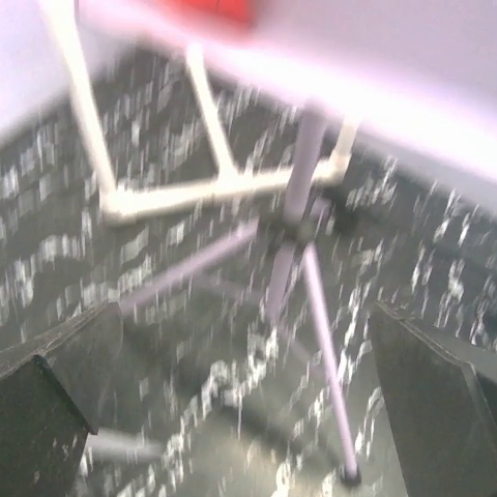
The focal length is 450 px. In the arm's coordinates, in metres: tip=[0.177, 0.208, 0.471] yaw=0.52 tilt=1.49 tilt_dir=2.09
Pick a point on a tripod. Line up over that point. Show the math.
Tripod: pixel (308, 259)
Spot straight below the gripper: (226, 492)
Error right in the picture ≈ 0.073 m
Error up in the picture ≈ 0.166 m
Picture right, in the arm's axes = (cos(yaw), sin(yaw)) = (cos(0.52), sin(0.52)) = (0.868, 0.497)
Picture up, in the arm's axes = (-sin(yaw), cos(yaw)) = (-0.497, 0.868)
Move = error right × picture right + error up × picture up = 0.073 × (0.868, 0.497) + 0.166 × (-0.497, 0.868) = (-0.019, 0.180) m
Target = tip + move = (0.177, 0.208) + (-0.019, 0.180) = (0.158, 0.388) m
Distance to move = √((-0.019)² + 0.180²) = 0.181 m
Lined up already (within 0.02 m)? 0.181 ≥ 0.02, so no
